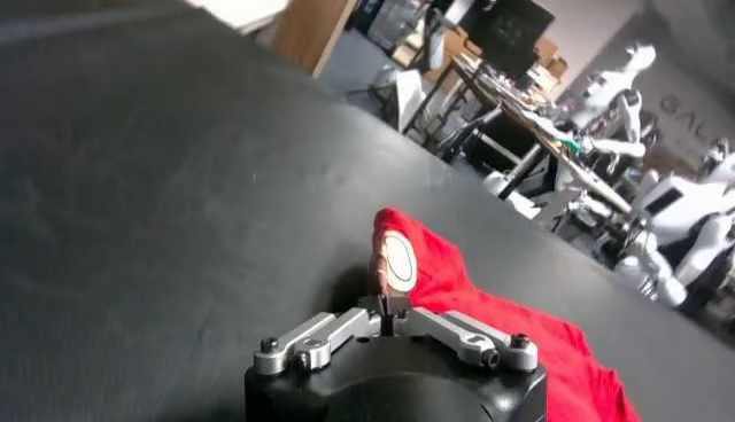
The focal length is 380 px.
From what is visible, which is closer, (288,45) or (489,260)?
(489,260)

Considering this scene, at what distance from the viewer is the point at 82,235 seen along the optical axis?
0.591 feet

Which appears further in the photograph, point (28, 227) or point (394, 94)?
point (394, 94)

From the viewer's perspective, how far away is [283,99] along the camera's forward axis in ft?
1.400

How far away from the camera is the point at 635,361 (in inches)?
17.77

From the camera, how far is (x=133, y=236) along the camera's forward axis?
0.196 m

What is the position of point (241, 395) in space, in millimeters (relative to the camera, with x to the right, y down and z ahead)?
(-57, 82, 169)

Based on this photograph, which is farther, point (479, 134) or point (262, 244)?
point (479, 134)

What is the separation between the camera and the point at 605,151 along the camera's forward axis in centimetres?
252.1

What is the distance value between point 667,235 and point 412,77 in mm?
2165

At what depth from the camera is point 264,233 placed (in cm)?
25.3

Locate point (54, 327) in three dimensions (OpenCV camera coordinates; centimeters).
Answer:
(-12.3, 4.5, 14.7)

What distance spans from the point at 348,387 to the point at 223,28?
49.0 centimetres

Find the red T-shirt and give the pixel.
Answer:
(505, 327)

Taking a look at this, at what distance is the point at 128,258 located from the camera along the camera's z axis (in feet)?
0.606

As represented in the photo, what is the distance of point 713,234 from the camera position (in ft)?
5.236

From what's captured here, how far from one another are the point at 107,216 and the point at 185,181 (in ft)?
0.189

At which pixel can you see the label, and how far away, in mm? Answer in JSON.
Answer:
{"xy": [399, 258], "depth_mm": 264}

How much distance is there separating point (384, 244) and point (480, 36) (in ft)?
6.848
